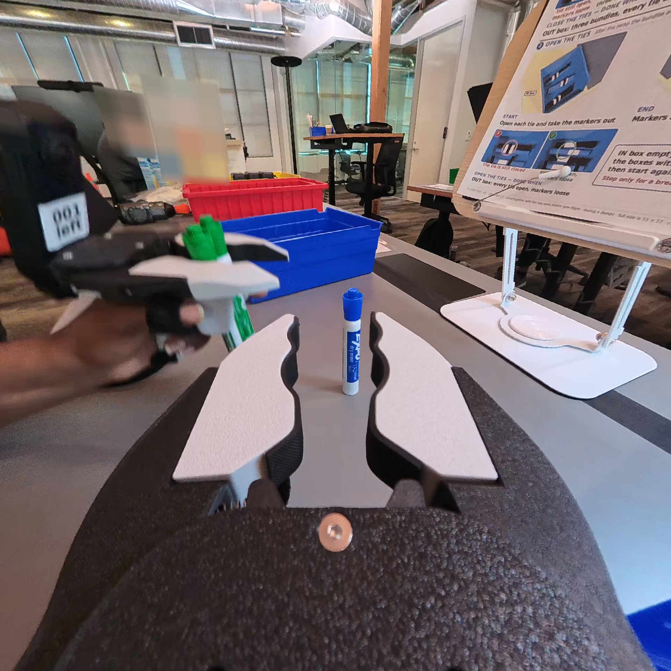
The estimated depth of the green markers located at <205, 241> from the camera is 7 inches.
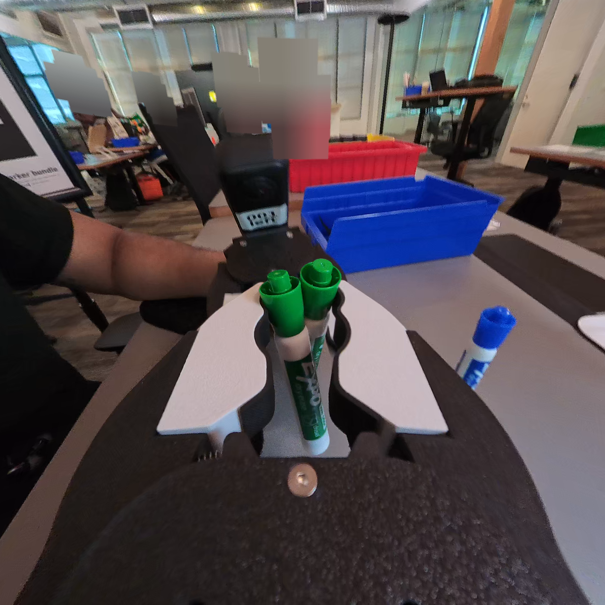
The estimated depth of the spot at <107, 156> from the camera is 119 inches.
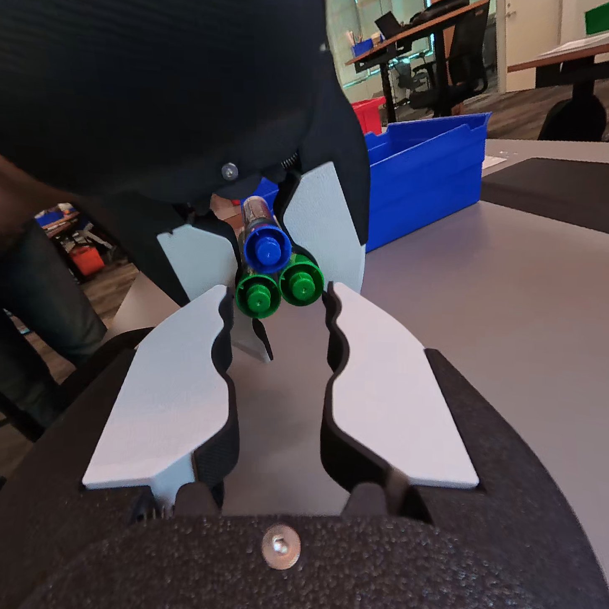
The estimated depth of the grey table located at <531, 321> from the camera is 10 inches.
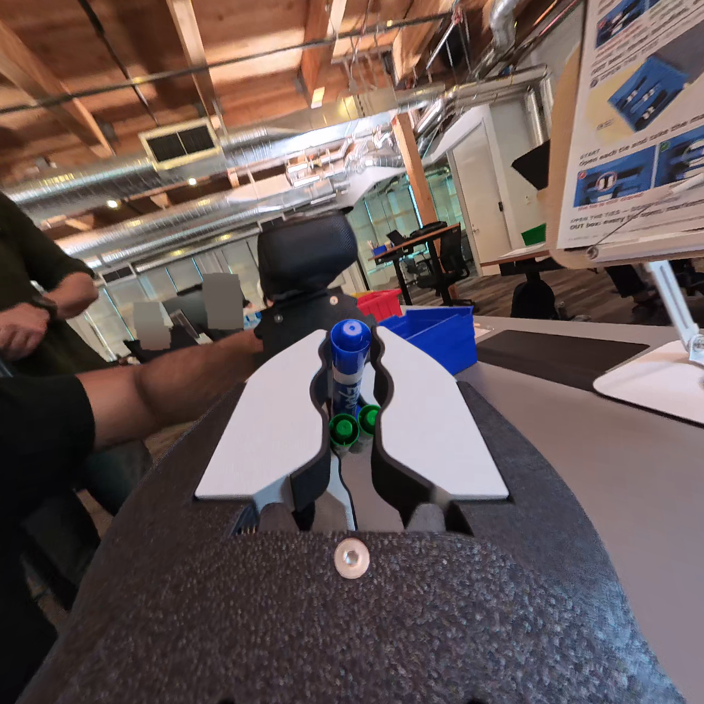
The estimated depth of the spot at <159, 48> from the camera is 106 inches.
